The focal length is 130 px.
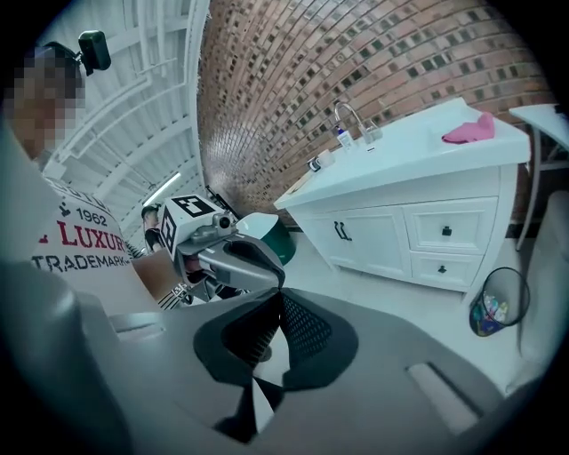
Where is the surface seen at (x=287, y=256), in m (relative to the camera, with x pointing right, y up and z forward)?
(0.050, -0.416, 1.782)

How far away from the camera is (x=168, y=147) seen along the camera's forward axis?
7.104 feet

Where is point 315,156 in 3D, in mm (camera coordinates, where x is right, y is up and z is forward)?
(258, 569, 1024)

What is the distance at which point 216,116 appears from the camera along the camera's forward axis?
1352 millimetres

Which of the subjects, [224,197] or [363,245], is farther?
[224,197]

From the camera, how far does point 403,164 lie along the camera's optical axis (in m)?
0.256

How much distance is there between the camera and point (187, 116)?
1813mm

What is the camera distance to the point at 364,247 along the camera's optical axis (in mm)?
651

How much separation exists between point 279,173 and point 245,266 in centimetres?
148.5

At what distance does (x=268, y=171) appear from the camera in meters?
1.592

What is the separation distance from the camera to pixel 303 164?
1.169 m

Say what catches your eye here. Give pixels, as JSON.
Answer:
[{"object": "drawers", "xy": [446, 230]}]

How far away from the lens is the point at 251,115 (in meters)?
1.060

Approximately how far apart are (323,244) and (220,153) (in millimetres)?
2261

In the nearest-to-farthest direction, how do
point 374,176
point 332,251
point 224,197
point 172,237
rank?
point 172,237 → point 374,176 → point 332,251 → point 224,197

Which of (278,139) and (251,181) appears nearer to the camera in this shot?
(278,139)

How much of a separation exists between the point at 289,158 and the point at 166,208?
49.41 inches

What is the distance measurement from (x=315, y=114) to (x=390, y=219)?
32.65 inches
